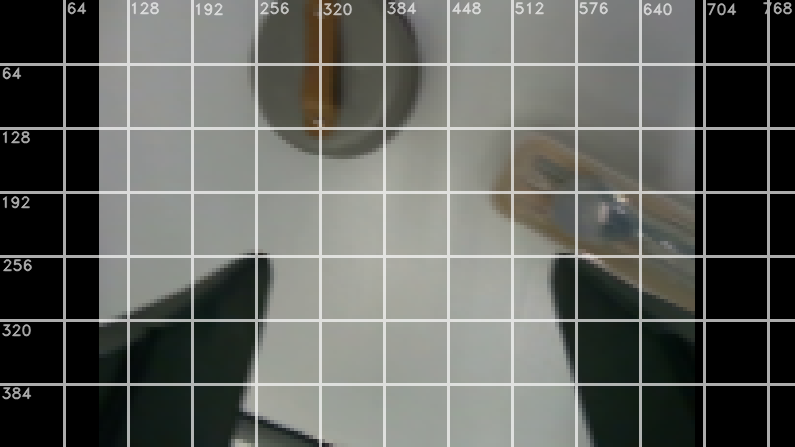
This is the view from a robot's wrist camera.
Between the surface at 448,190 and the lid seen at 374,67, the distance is 8.6 centimeters.
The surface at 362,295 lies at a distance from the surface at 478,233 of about 9.1 centimeters.
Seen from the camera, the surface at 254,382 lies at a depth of 38.4 centimeters.
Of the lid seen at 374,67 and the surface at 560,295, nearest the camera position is the surface at 560,295.
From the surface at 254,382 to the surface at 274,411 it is 2.7 centimeters.
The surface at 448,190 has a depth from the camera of 30.7 centimeters.
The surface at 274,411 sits 38.4 centimeters from the camera.
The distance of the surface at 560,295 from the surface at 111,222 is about 38.0 centimeters.
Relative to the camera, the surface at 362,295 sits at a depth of 34.0 centimeters.
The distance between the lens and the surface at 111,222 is 40.4 centimeters.
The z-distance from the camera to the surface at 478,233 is 30.5 centimeters.
